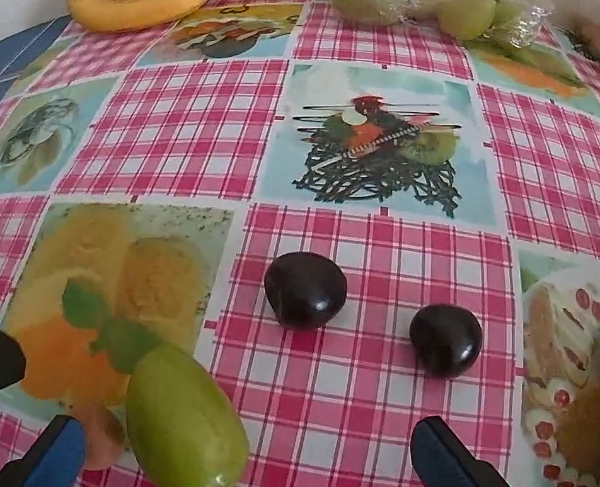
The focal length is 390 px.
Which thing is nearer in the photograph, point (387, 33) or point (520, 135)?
point (520, 135)

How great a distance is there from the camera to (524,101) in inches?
8.47

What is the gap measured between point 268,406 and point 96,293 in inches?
3.69

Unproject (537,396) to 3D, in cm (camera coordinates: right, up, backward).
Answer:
(9.7, -5.4, -12.4)

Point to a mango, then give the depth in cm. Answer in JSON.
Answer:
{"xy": [188, 425], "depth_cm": 9.6}

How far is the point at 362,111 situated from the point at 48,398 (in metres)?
0.214

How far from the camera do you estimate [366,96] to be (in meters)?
0.216

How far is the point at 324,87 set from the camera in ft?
0.727

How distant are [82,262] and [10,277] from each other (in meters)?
0.051

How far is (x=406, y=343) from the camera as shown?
0.456 feet

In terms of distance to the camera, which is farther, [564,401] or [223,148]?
[223,148]

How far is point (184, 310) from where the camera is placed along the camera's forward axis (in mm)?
150

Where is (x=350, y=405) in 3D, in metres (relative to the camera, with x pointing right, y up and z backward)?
(0.019, -0.056, -0.128)

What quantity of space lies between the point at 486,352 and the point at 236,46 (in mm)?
251

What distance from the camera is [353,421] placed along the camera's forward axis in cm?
12.4

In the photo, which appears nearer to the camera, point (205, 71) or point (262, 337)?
point (262, 337)

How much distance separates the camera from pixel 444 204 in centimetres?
17.2

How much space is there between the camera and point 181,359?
0.115m

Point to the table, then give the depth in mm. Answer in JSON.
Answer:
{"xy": [374, 468], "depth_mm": 115}
